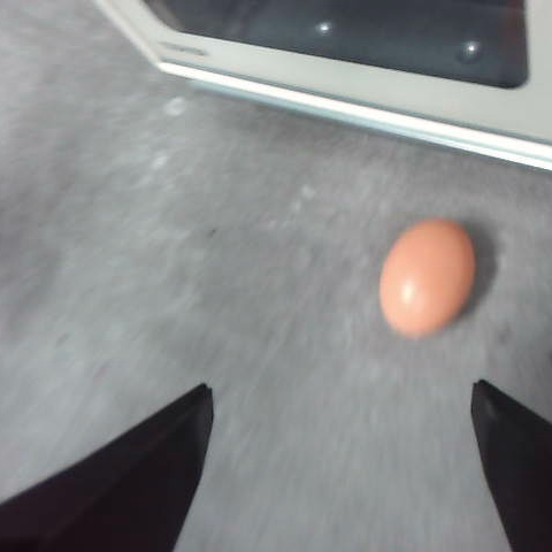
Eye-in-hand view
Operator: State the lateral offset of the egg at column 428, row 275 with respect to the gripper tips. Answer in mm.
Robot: 40 mm to the right to line up with the egg at column 428, row 275.
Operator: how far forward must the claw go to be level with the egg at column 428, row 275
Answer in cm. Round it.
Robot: 12 cm.
